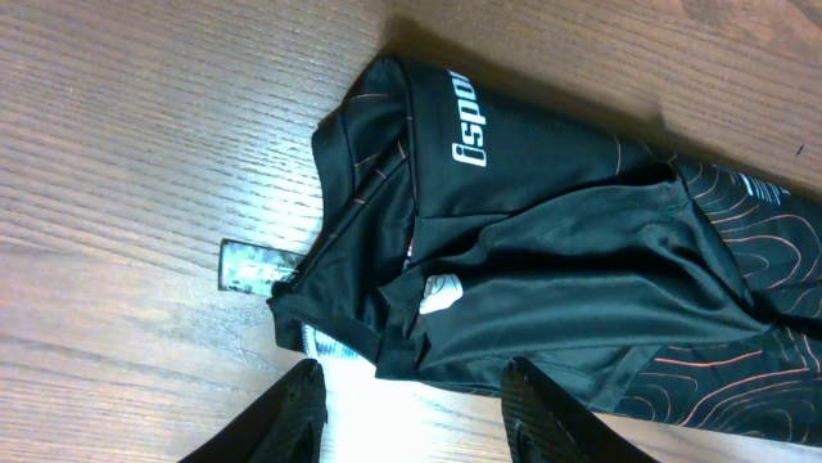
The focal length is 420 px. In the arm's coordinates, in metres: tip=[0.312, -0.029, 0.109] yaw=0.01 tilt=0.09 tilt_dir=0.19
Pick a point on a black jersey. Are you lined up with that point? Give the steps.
Black jersey: pixel (614, 261)
Where the gripper would land: (392, 207)
Offset right in the picture ≈ 0.110 m
Offset up in the picture ≈ -0.029 m
Picture right, in the arm's axes = (cos(yaw), sin(yaw)) = (cos(0.01), sin(0.01)) = (1.000, 0.010)
Picture up, in the arm's axes = (-sin(yaw), cos(yaw)) = (-0.010, 1.000)
Move = offset right × picture right + offset up × picture up = 0.110 × (1.000, 0.010) + (-0.029) × (-0.010, 1.000) = (0.110, -0.028) m
Goal = tip + move = (0.312, -0.029) + (0.110, -0.028) = (0.422, -0.057) m
Distance to move = √(0.110² + (-0.028)²) = 0.114 m
Lined up (within 0.02 m)? 0.114 ≥ 0.02, so no
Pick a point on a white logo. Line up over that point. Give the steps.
White logo: pixel (443, 287)
Where the gripper would land: (392, 207)
Offset right in the picture ≈ 0.023 m
Offset up in the picture ≈ -0.035 m
Picture right, in the arm's axes = (cos(yaw), sin(yaw)) = (cos(0.01), sin(0.01)) = (1.000, 0.010)
Picture up, in the arm's axes = (-sin(yaw), cos(yaw)) = (-0.010, 1.000)
Move = offset right × picture right + offset up × picture up = 0.023 × (1.000, 0.010) + (-0.035) × (-0.010, 1.000) = (0.023, -0.035) m
Goal = tip + move = (0.312, -0.029) + (0.023, -0.035) = (0.335, -0.064) m
Distance to move = √(0.023² + (-0.035)²) = 0.042 m
Lined up already (within 0.02 m)? 0.042 ≥ 0.02, so no
